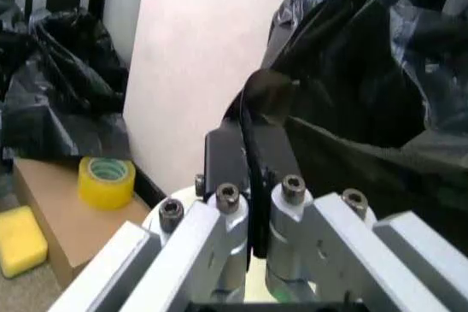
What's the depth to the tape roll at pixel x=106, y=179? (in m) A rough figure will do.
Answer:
0.59 m.
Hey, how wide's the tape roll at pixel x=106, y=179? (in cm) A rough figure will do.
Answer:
11 cm.
